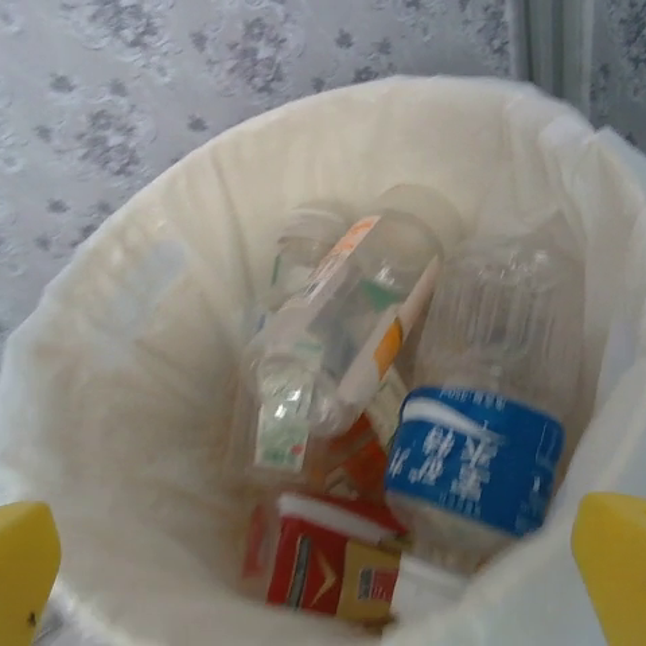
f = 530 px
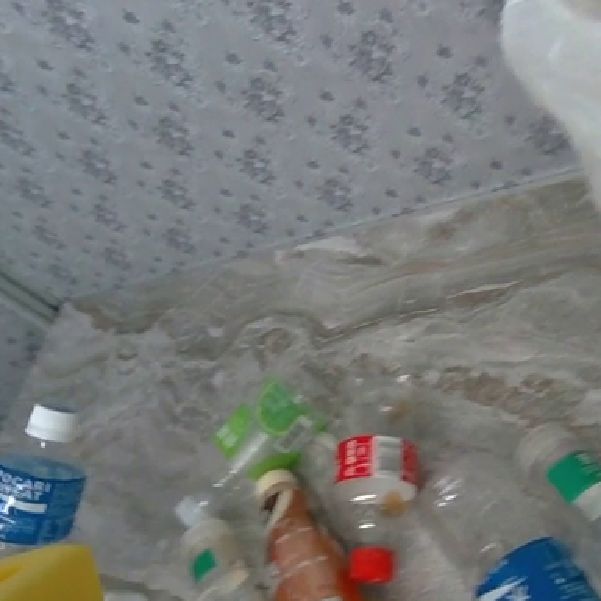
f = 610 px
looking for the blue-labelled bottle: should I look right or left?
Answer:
left
